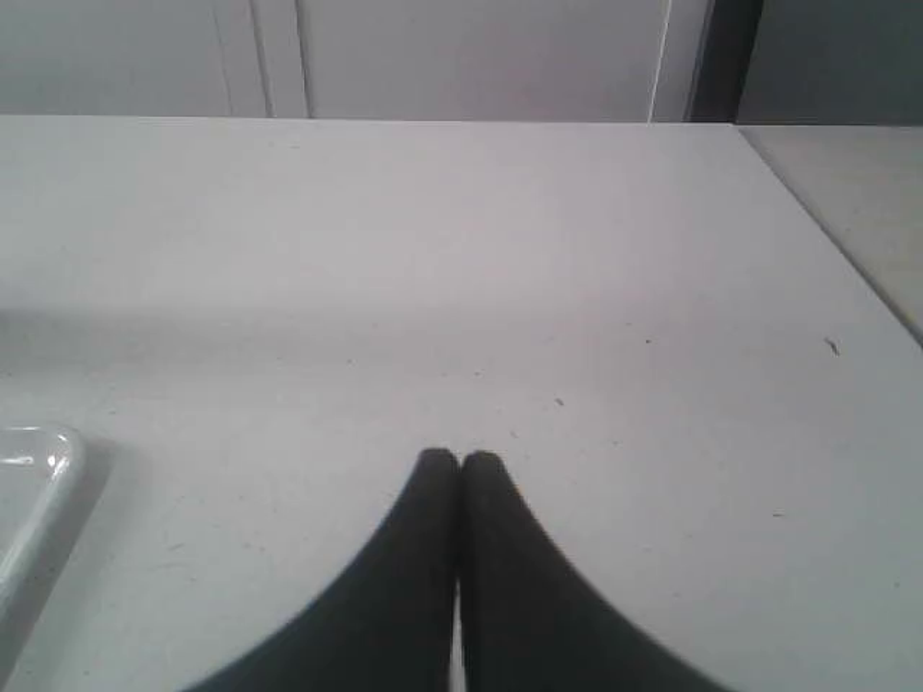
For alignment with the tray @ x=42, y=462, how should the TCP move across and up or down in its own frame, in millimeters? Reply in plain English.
The alignment correction needed for the tray @ x=42, y=462 in the gripper's frame is 188 mm to the left and 106 mm down.
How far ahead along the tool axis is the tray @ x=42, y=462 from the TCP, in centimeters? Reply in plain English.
The forward offset of the tray @ x=42, y=462 from the gripper's fingertips along the approach axis is 18.5 cm.
